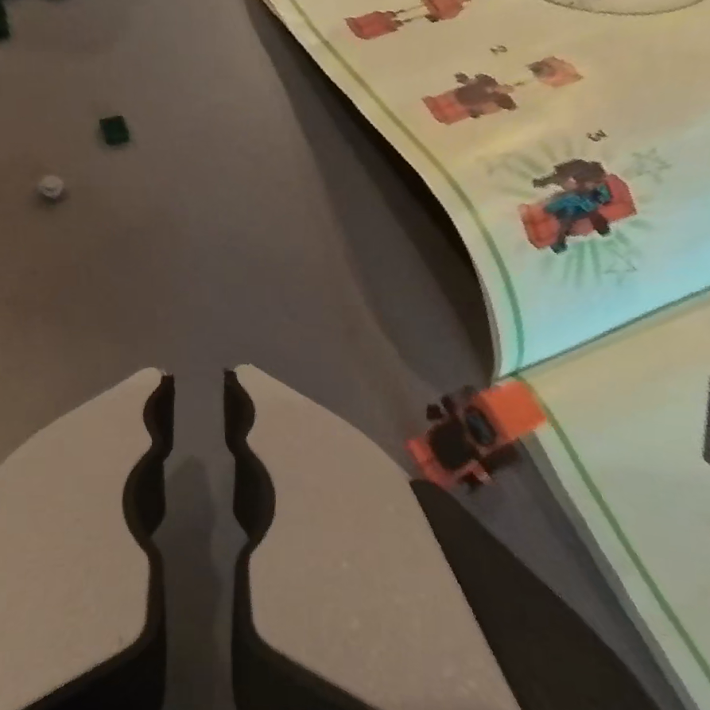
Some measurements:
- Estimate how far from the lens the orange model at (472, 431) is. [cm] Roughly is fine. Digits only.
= 16
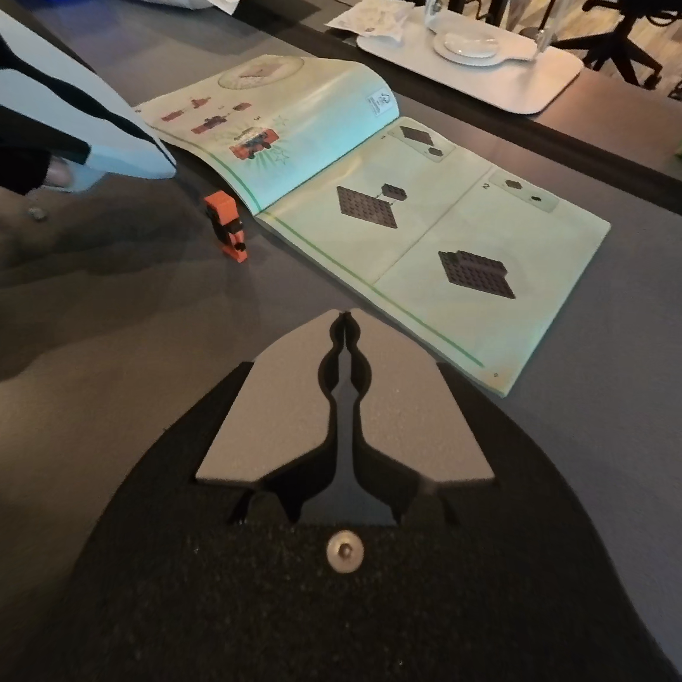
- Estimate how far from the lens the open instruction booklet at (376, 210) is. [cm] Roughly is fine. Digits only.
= 23
